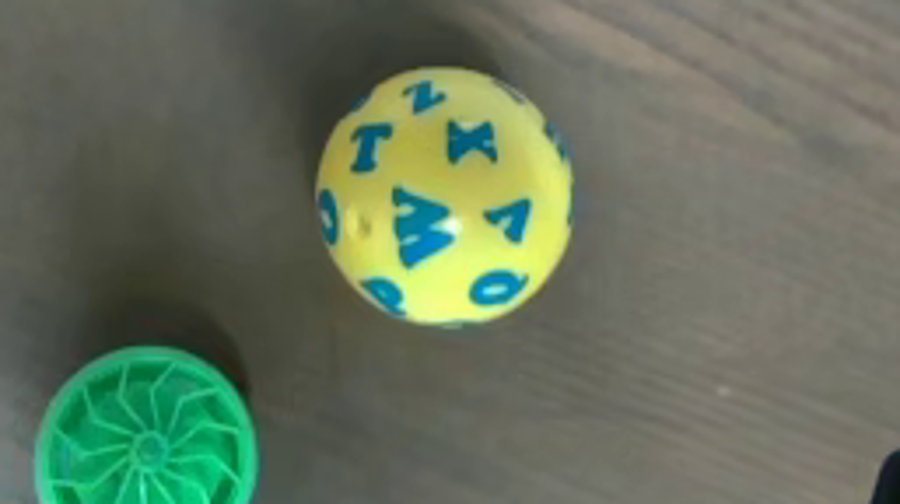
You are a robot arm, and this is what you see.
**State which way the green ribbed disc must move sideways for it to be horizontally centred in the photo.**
right

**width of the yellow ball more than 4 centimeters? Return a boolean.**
True

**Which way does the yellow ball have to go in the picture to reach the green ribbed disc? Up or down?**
down

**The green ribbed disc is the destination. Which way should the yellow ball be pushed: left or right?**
left

